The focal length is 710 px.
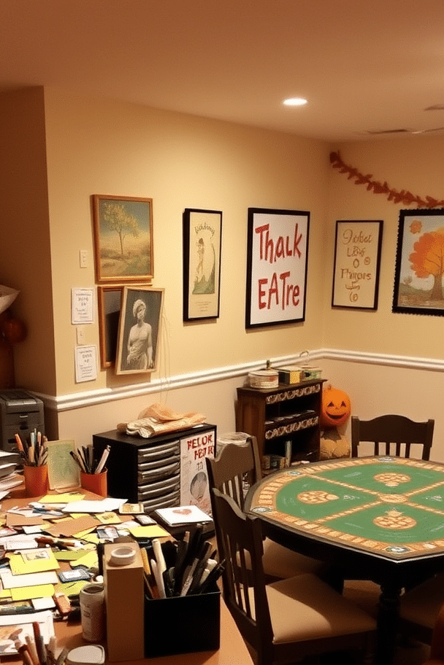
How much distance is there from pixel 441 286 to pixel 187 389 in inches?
78.4

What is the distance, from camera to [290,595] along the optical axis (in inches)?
98.7

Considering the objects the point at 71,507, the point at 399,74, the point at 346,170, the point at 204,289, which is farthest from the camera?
the point at 346,170

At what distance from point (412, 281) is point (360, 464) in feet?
7.32

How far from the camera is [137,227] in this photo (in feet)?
13.3

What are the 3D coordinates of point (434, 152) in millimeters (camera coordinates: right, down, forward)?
(1463, -1237, 5057)

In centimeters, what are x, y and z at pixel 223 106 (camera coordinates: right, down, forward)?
(1, -124, 405)

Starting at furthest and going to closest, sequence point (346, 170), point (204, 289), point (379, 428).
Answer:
point (346, 170), point (204, 289), point (379, 428)

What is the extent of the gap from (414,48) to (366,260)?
8.99 feet

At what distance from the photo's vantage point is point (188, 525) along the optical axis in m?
2.10

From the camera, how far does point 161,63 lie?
10.0ft

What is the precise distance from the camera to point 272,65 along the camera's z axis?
3.07 meters

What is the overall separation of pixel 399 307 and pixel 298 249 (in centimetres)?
86

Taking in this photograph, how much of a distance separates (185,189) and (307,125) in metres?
0.98

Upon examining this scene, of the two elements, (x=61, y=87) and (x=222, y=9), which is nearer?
(x=222, y=9)

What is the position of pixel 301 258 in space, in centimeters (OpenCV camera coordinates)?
(59, -55, 539)

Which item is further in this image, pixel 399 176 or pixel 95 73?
pixel 399 176

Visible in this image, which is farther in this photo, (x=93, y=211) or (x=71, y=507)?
(x=93, y=211)

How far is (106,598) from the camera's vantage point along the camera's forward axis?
4.73 feet

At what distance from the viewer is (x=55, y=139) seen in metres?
3.59

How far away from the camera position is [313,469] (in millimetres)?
3267

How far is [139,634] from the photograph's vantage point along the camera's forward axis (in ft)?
4.77

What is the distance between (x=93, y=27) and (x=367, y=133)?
2.85 meters
